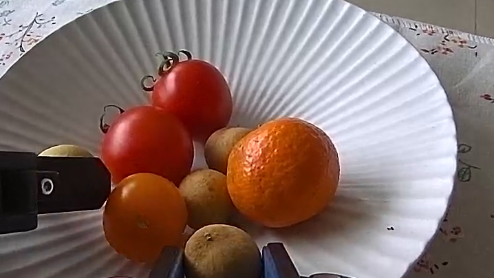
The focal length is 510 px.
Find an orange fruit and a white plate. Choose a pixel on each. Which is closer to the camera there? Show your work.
Orange fruit: pixel (285, 166), depth ≈ 17.1 cm
White plate: pixel (292, 51), depth ≈ 25.3 cm
Comparison: 17.1 < 25.3
Closer: orange fruit
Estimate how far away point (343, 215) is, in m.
0.185
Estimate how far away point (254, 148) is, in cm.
17.7
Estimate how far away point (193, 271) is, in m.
0.126
